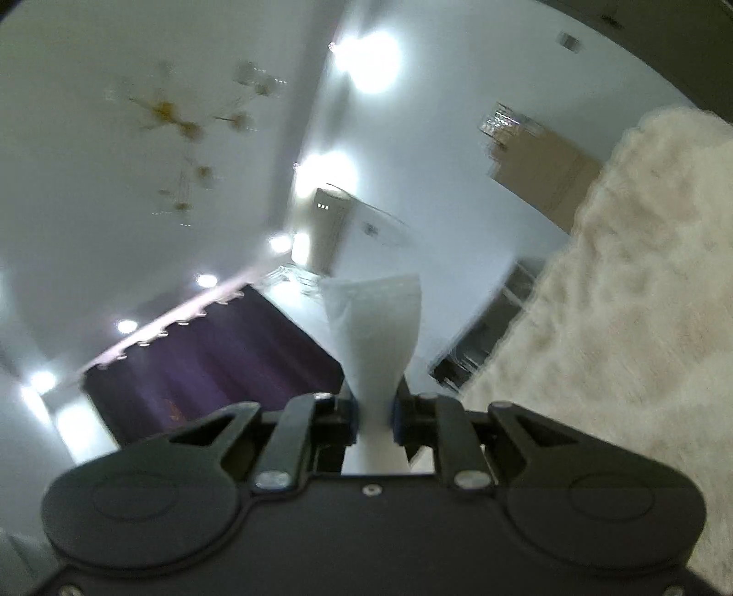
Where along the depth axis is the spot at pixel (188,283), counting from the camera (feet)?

Roughly 8.3 feet

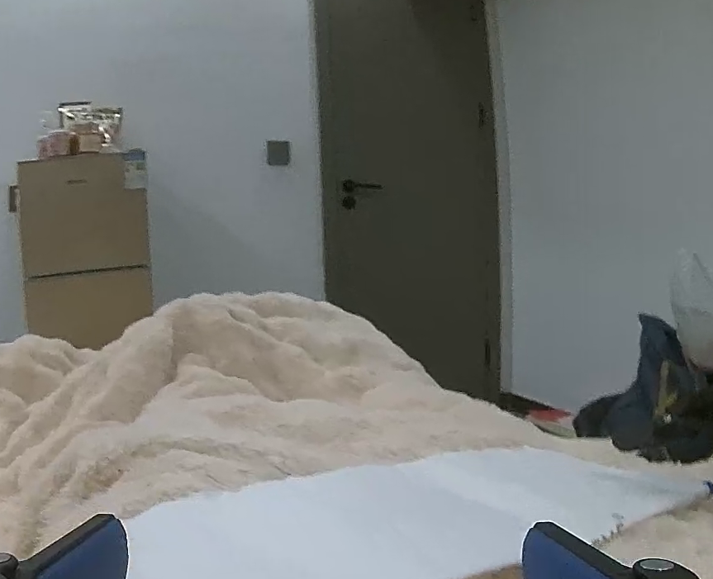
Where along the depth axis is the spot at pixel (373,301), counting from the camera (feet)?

Roughly 8.6 feet

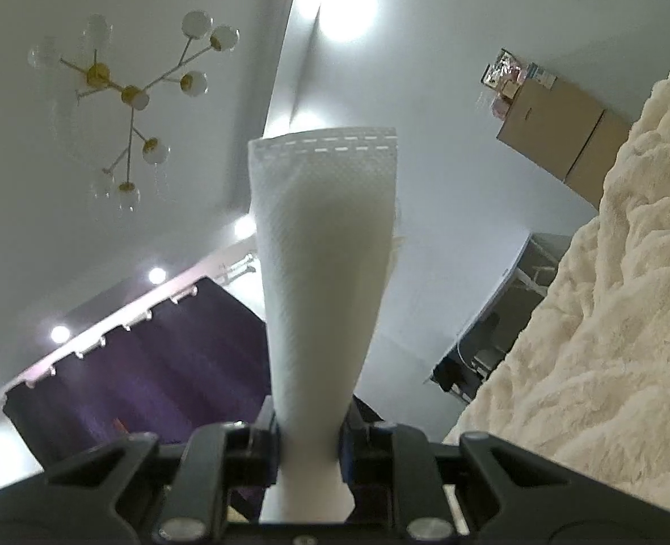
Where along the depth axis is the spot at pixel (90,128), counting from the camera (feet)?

Roughly 5.8 feet

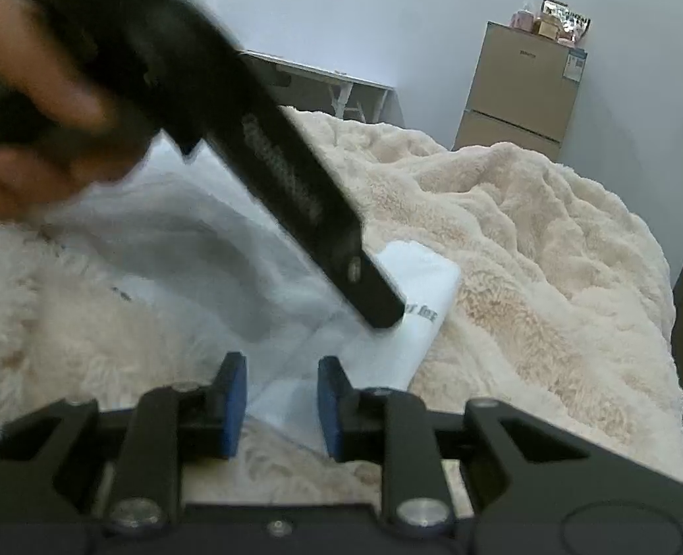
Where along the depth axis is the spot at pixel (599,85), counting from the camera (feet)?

Roughly 6.1 feet

